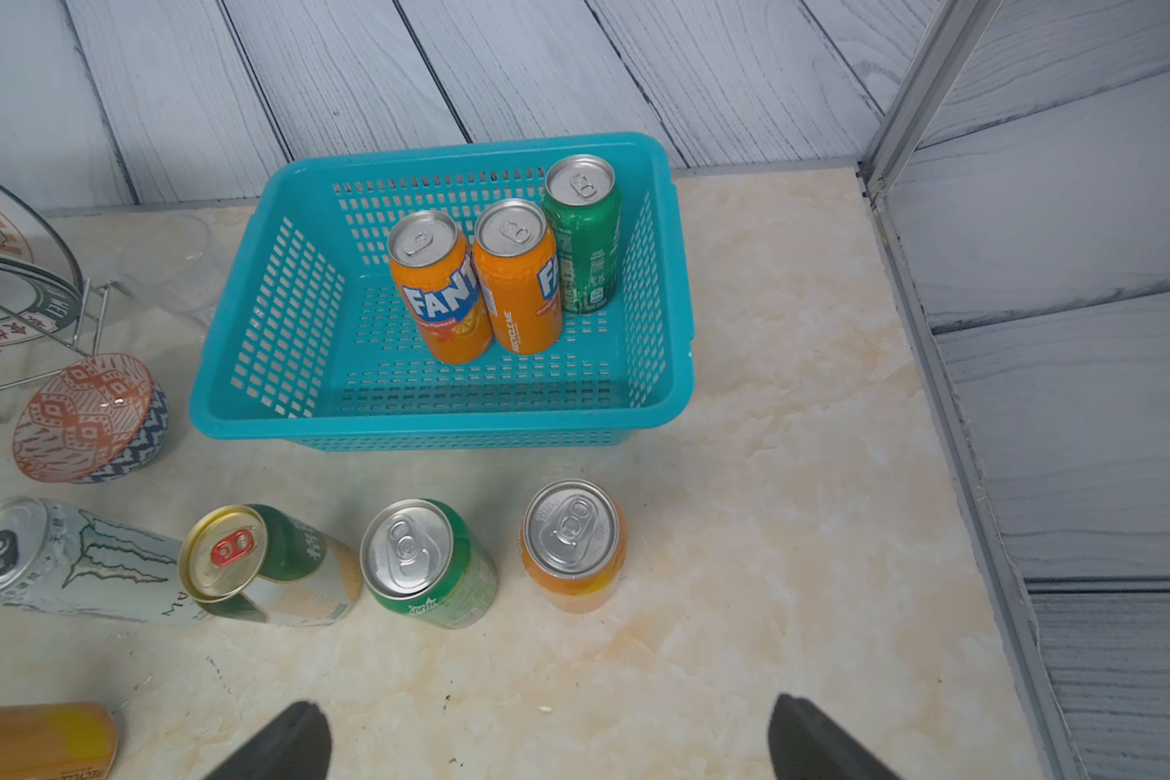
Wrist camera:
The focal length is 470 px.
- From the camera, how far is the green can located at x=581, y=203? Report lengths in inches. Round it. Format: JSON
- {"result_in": 14}
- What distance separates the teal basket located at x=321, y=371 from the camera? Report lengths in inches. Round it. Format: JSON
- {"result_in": 17}
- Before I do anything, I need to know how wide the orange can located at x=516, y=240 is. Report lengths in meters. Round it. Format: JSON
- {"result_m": 0.06}
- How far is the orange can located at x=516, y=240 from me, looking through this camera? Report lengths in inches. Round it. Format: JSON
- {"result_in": 13}
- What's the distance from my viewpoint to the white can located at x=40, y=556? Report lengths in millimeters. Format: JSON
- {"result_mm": 247}
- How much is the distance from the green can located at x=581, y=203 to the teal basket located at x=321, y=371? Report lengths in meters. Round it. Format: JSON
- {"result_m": 0.27}
